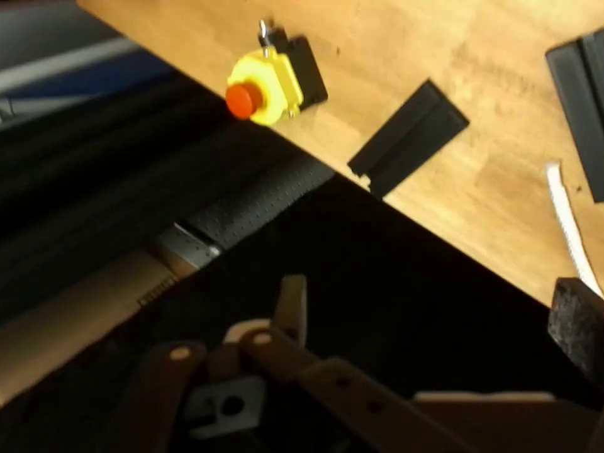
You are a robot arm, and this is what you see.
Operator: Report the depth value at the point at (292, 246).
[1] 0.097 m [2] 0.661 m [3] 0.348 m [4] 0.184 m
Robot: [2] 0.661 m
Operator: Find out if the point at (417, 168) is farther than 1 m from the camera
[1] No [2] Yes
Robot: [1] No
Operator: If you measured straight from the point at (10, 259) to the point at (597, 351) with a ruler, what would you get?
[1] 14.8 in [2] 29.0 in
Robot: [2] 29.0 in
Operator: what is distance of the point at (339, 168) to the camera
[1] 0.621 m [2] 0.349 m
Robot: [1] 0.621 m
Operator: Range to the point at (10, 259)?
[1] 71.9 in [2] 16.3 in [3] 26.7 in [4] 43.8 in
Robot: [3] 26.7 in
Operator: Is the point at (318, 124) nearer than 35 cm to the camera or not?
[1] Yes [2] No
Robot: [2] No
